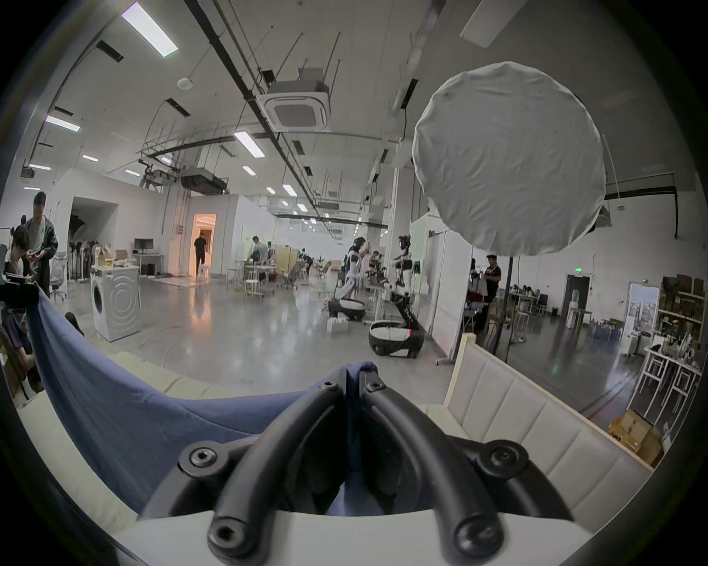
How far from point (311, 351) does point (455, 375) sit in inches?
78.57

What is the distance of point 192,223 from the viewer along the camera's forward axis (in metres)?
5.73

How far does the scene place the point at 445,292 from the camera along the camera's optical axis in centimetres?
290.5

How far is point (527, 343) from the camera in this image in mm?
3404

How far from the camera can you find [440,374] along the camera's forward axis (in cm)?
214.0

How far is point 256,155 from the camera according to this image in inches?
157.97

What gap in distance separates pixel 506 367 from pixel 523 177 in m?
0.71

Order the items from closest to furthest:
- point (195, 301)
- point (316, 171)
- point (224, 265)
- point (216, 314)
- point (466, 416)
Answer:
point (466, 416)
point (216, 314)
point (195, 301)
point (224, 265)
point (316, 171)

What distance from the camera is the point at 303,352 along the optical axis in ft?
8.10

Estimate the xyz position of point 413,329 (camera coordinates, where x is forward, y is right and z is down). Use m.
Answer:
(2.602, 0.769, 0.608)

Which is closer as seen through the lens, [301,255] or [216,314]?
[216,314]

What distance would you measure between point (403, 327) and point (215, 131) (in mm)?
6199

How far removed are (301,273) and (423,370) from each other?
202.81 inches

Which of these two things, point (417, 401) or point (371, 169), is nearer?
point (417, 401)

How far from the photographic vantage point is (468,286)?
7.341ft

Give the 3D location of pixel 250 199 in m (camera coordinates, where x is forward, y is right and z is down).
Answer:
(6.900, -3.914, -3.143)

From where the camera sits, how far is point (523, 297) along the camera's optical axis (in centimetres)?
600.1

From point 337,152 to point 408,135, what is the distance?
330.0cm

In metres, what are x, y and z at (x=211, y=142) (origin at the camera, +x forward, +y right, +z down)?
(3.436, -3.357, -3.319)

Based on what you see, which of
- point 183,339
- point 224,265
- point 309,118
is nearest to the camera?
point 183,339

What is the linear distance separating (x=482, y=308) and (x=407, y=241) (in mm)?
2128

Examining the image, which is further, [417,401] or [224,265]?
[224,265]

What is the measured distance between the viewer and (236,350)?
2.21 metres
